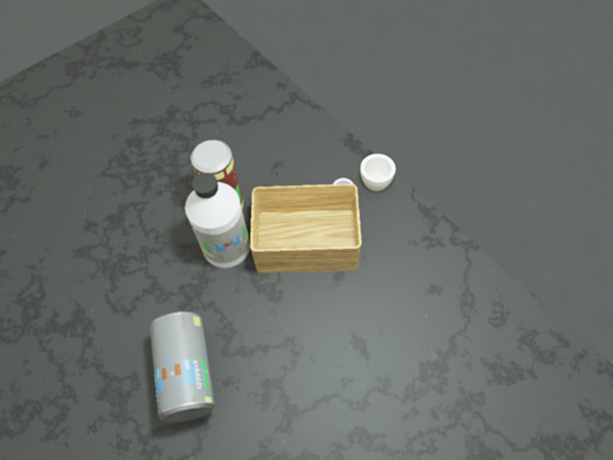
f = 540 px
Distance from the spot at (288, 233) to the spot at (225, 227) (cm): 13.8 centimetres
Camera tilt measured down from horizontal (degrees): 61 deg
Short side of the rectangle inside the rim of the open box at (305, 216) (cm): 9.7 centimetres
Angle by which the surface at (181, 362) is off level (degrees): 12 deg
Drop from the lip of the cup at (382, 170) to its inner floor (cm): 3.1 centimetres
